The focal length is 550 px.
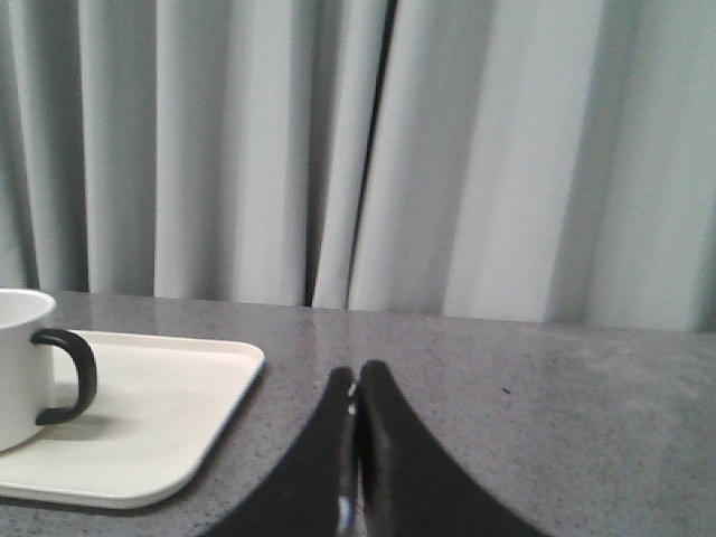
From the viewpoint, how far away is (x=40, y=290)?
69.0cm

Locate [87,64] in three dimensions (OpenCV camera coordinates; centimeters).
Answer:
(-29.6, -21.2, 61.8)

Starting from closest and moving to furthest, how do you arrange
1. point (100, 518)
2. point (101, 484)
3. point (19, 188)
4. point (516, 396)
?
1. point (100, 518)
2. point (101, 484)
3. point (516, 396)
4. point (19, 188)

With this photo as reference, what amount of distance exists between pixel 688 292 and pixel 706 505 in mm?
356

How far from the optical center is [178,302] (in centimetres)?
66.0

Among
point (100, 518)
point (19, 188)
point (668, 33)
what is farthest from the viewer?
point (19, 188)

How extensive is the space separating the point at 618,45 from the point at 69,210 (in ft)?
2.177

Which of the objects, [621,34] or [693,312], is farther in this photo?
[693,312]

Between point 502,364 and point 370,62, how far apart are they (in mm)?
342

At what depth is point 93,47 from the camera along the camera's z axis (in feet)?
2.019

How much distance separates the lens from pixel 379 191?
2.043 feet

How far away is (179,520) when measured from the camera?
30.2 cm

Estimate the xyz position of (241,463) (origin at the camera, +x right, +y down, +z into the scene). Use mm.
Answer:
(-73, 133, 355)

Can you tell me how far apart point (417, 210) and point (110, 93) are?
38.0 cm

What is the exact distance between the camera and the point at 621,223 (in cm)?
63.1

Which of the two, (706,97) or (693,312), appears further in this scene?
(693,312)

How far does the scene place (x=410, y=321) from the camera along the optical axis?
0.626 m

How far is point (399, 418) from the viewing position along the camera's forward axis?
88 mm

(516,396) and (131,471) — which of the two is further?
(516,396)

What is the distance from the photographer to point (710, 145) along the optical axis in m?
0.591

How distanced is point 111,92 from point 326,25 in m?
0.259

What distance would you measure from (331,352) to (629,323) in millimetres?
367

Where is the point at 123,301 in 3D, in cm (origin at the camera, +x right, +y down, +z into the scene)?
(-27.4, 5.5, 65.7)
